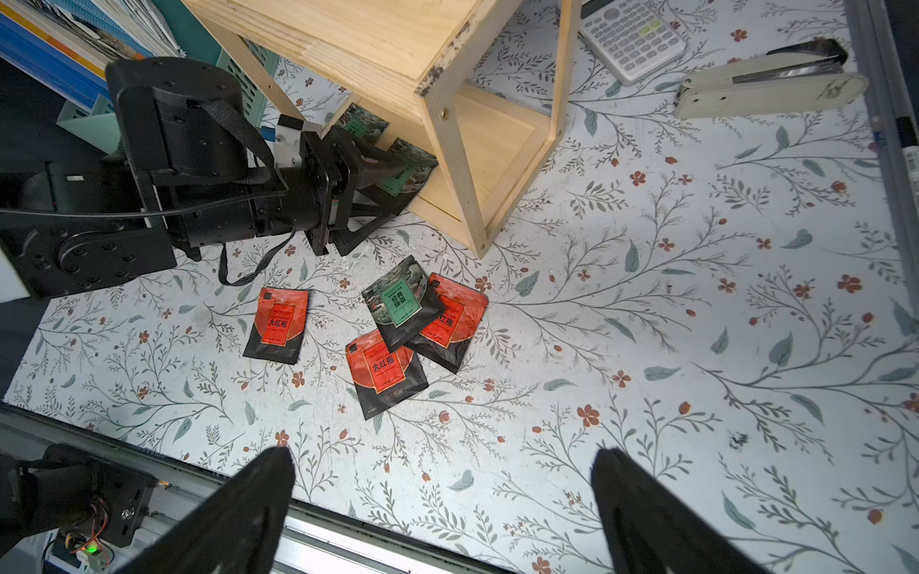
Input: Two claims: the calculator is to the left of the stapler, or the calculator is to the right of the stapler, from the camera's view. Which direction appears in the true claim: right or left?
Output: Left.
Input: Drag the stapler horizontally toward the nearest side edge of the frame. Which of its sides is at the front, left or right?
Output: Right.
Input: Rotating the image by a half turn, which half holds the calculator, right or left?
Output: Left.
